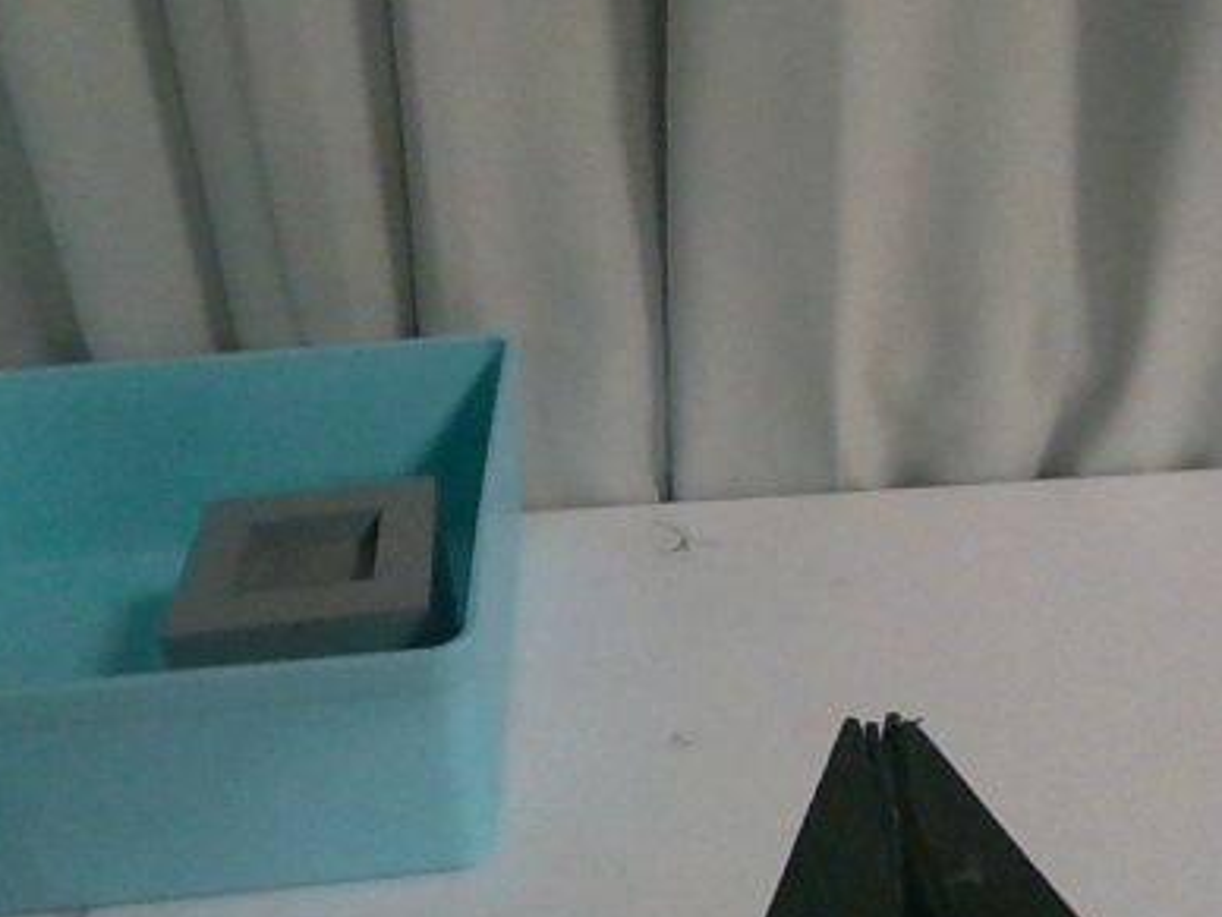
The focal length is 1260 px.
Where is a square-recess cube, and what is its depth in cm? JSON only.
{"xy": [297, 575], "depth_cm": 45.4}
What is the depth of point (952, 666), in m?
0.523
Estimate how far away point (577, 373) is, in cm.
59.9
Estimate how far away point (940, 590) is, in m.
0.567
